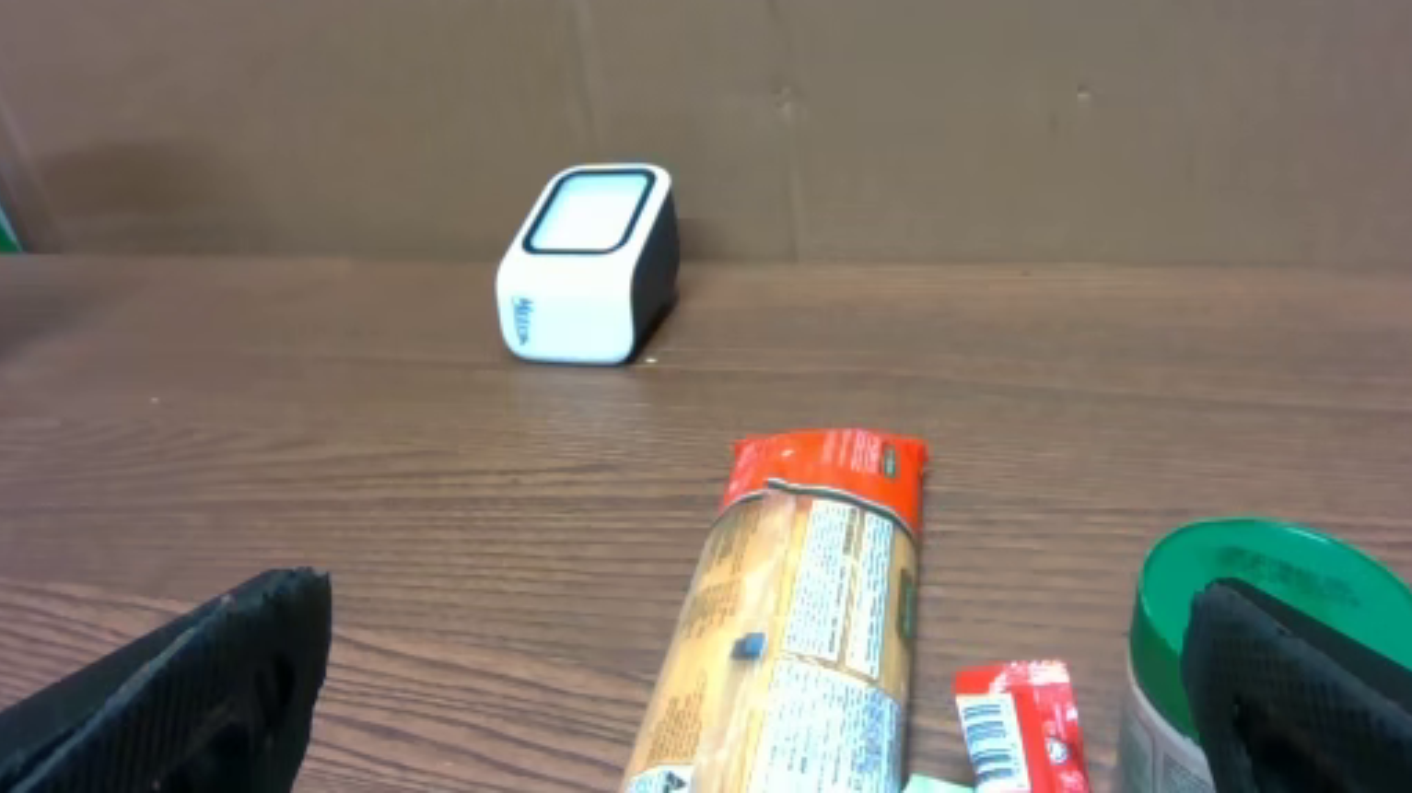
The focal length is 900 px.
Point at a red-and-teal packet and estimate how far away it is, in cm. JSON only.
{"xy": [1018, 725], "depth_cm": 24.7}
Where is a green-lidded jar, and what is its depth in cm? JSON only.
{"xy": [1341, 587], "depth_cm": 22.2}
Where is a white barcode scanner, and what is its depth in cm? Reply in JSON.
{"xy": [587, 261], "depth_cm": 53.0}
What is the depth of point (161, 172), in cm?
81.2
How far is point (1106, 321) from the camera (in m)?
0.525
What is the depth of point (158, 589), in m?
0.396
